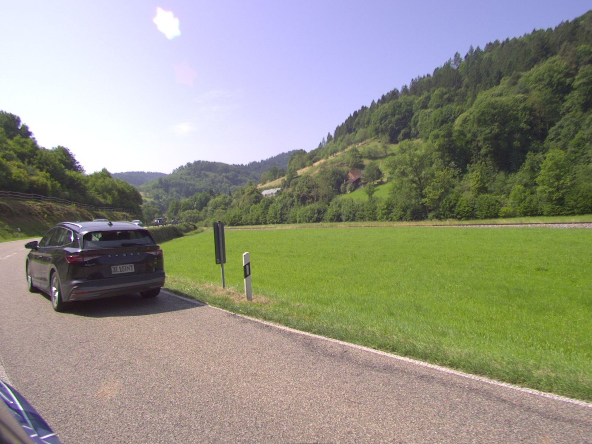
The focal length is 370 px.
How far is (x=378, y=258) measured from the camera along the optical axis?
90.0ft

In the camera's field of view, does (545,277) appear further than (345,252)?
No

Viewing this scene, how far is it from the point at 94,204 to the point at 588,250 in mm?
83233

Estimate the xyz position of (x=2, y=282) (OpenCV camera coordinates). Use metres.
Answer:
(-7.65, 1.54, 9.97)

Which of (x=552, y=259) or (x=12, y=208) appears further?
(x=12, y=208)

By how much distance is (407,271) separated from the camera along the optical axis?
20993mm

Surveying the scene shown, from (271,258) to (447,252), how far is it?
15218mm

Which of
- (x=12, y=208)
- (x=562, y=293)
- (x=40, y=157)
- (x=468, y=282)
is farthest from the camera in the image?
(x=40, y=157)

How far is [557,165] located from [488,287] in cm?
7804

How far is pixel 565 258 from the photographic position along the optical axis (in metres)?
21.0

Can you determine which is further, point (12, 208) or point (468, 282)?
point (12, 208)

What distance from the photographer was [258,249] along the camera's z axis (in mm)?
42605

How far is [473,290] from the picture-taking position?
14.4m

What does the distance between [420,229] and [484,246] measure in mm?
25221

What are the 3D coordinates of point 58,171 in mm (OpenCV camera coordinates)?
(-47224, -9686, 75435)

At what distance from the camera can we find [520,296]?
43.3ft

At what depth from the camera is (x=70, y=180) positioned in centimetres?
7686

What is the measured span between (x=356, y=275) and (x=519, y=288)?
29.8 ft

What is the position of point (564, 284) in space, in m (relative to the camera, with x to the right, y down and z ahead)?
(11.19, 2.52, 14.94)

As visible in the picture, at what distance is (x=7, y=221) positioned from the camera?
125ft

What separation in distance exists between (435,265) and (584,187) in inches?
2821

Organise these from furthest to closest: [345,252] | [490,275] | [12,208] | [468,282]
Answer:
[12,208] → [345,252] → [490,275] → [468,282]

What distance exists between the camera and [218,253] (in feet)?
29.6
